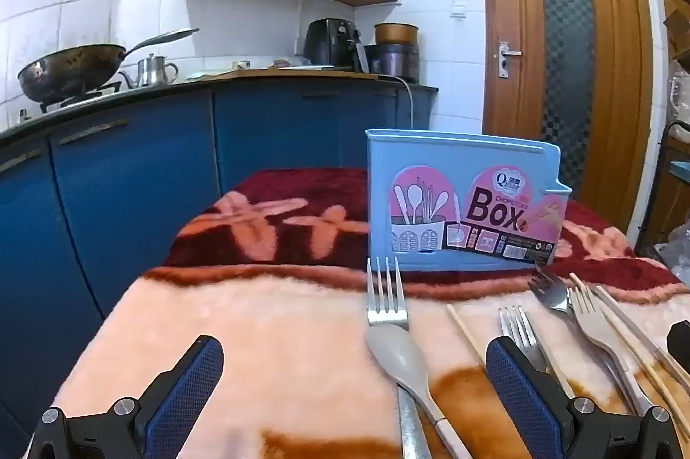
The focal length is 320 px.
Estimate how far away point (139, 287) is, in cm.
22.1
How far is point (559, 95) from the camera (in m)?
1.091
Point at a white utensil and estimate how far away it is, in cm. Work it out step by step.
Position in the image: (399, 194)
Endpoints: (396, 185), (409, 222)
Size in pixels = √((409 - 396)² + (222 - 185)²) = 39 px
Actual size ≈ 3.1 cm
Depth = focal length · actual size / size in pixels = 320 · 3.1 / 39 = 25.4 cm
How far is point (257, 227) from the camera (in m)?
0.326
